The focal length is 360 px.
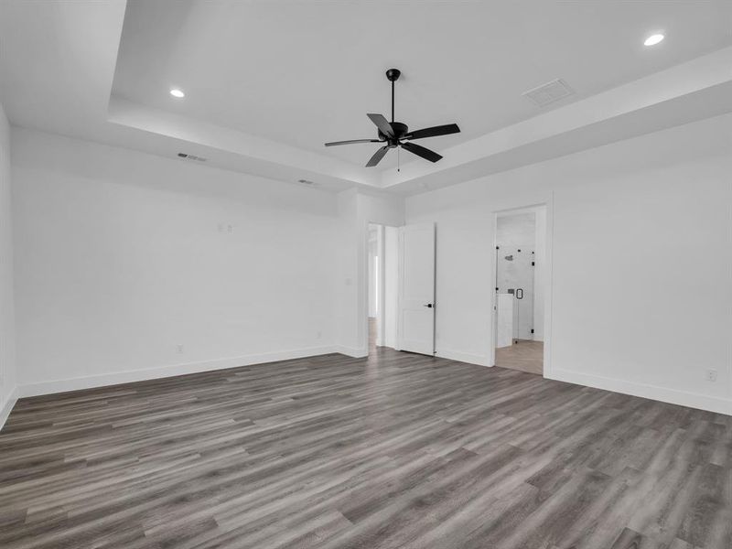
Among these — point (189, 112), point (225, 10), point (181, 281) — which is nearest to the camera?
point (225, 10)

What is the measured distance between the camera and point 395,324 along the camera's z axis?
289 inches

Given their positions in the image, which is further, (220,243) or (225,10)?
(220,243)

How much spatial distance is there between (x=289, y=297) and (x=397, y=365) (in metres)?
2.19

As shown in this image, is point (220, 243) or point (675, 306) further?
point (220, 243)

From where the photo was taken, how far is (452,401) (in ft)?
13.4

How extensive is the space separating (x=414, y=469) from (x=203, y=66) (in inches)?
157

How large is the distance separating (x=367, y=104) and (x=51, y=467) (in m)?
4.32

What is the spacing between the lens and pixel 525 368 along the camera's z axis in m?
5.66

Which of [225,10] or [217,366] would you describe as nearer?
[225,10]

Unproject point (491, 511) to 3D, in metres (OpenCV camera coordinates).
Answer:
(0.74, 1.39, 2.11)

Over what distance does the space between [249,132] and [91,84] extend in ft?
6.31

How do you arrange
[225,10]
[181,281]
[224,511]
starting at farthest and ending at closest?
1. [181,281]
2. [225,10]
3. [224,511]

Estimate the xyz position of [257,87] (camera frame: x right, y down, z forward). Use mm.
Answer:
(-1146, -1978, 3791)

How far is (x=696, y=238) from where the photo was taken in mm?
3883

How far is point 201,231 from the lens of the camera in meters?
5.38

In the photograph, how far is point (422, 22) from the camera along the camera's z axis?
9.29ft

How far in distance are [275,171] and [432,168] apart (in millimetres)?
2456

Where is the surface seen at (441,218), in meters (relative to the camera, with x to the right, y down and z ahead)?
(1.39, -1.03, 6.59)

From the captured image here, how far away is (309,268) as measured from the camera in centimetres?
657

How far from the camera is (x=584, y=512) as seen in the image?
210 cm

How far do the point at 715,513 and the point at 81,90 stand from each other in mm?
5771

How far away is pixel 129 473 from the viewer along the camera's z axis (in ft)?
8.22
